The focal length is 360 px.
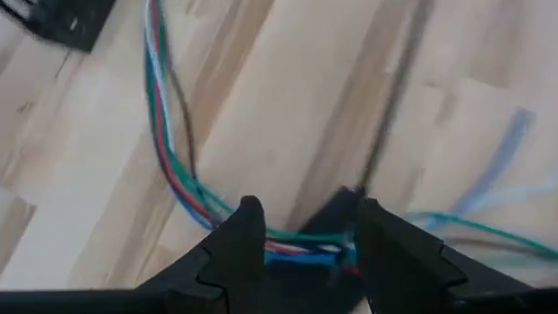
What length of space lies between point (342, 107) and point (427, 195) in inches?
2.81

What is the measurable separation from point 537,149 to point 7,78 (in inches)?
14.17

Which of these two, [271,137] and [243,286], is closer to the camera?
[243,286]

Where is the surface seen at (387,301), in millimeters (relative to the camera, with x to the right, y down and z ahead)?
(25, 33, 80)

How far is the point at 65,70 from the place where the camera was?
0.26 metres

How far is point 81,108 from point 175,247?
0.12 meters

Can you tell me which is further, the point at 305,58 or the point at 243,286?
the point at 305,58

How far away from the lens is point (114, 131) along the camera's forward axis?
23.9cm

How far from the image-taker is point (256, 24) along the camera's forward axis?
241 mm

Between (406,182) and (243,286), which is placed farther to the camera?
(406,182)

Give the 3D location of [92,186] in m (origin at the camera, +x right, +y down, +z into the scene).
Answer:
(-0.123, 0.019, 0.232)

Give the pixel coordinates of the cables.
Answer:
(173, 145)

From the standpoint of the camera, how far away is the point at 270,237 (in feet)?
0.67

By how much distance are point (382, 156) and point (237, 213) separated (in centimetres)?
13.6

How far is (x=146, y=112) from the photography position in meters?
0.24

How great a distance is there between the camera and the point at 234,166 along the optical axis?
0.720 ft

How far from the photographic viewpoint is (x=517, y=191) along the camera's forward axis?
19.0 cm

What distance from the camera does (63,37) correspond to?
0.793 feet
